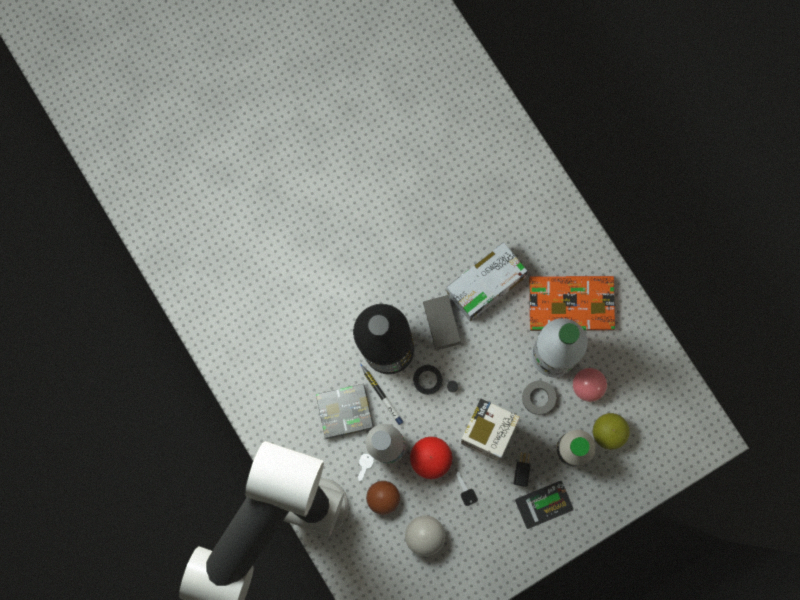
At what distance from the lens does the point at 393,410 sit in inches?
85.66

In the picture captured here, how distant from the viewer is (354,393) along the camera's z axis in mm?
2163

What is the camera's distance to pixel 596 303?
2.178m

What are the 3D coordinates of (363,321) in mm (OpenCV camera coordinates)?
(-55, 33, 1947)

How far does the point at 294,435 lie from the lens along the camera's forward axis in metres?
2.187

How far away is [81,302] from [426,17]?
122.1 cm

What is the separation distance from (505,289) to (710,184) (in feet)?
3.523

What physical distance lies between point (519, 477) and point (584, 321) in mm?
287

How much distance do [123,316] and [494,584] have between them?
1294mm

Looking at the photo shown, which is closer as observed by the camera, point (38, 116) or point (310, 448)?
point (310, 448)

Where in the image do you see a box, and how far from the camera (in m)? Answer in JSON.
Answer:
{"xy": [344, 411], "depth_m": 2.159}

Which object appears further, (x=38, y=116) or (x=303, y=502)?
(x=38, y=116)

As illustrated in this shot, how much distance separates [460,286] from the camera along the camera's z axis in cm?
214.3

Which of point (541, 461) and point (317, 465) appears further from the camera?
point (541, 461)

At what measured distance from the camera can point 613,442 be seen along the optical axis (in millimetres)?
2112

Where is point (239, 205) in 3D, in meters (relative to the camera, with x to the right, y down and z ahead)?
(-0.282, -0.166, 2.251)

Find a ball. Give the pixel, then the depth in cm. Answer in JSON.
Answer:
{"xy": [383, 497], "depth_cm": 210.8}

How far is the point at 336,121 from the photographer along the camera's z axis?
2.267 metres

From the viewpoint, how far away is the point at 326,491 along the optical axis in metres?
2.034
